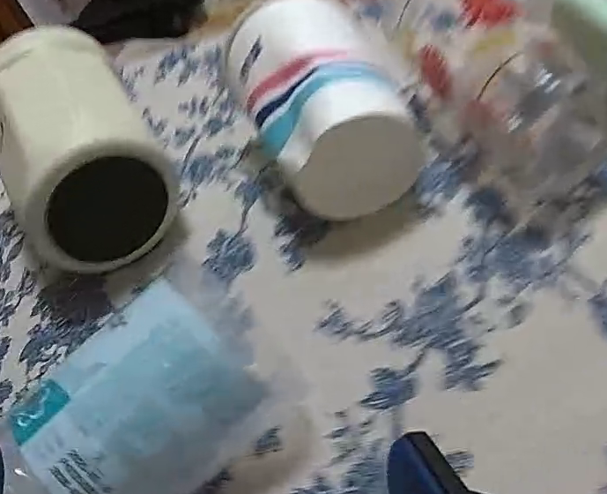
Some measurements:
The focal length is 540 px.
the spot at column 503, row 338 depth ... 16.5 cm
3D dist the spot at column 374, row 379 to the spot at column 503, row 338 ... 4.4 cm
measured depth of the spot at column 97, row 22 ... 110.2 cm
